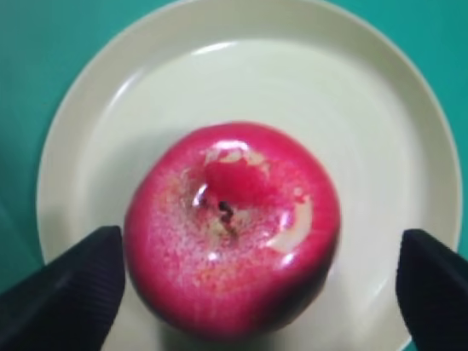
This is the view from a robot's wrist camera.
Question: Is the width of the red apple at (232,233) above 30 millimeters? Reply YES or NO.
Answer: YES

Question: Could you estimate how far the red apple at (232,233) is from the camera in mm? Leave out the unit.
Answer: 131

